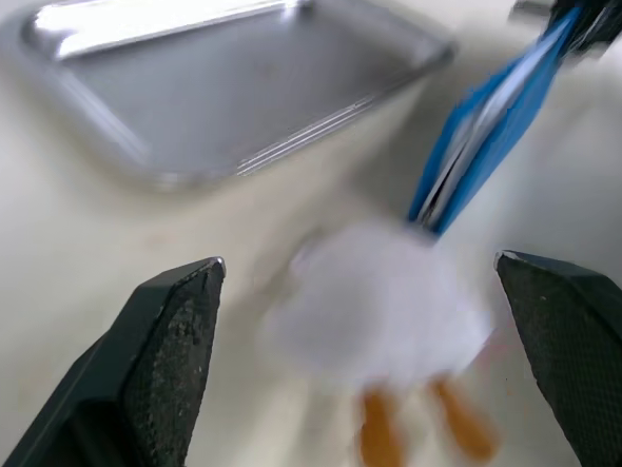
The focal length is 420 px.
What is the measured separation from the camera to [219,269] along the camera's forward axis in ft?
0.338

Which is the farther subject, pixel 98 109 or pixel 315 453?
pixel 98 109

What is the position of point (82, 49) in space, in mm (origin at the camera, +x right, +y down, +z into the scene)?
(-167, -135, 301)

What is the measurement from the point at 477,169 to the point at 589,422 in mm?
151

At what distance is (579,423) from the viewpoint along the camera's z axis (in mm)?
72

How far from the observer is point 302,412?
16.2 cm

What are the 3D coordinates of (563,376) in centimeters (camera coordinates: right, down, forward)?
(4.8, 2.7, 7.6)

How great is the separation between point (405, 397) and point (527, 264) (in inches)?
3.92

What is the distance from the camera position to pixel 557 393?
79 millimetres

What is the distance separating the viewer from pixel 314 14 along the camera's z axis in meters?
0.411

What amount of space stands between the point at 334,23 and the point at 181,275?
0.387 metres

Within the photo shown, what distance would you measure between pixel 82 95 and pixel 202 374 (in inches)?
9.95

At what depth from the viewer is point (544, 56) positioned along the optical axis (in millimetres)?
226

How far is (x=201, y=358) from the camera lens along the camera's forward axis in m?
0.086

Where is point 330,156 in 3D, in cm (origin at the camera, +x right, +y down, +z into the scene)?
(1.2, -4.9, 26.3)

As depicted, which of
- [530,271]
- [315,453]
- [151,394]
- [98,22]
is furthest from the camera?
[98,22]

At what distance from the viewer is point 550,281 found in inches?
3.17

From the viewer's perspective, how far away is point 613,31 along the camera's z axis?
0.882 feet

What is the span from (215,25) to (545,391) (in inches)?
15.08

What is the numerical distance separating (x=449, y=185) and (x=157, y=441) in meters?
0.176

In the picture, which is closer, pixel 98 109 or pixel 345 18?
pixel 98 109

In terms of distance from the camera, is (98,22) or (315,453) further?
(98,22)

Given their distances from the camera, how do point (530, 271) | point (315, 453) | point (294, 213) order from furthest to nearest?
point (294, 213) > point (315, 453) > point (530, 271)
